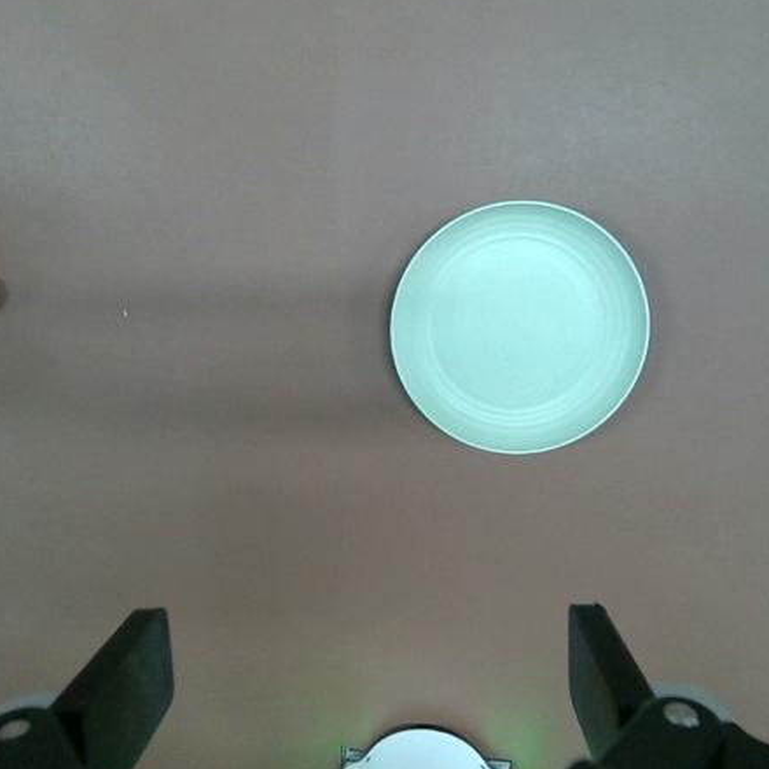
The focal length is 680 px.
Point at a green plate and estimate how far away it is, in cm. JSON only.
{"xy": [521, 324], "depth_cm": 60.4}
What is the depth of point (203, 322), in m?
0.633
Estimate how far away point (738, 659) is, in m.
0.676
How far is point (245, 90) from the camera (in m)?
0.580
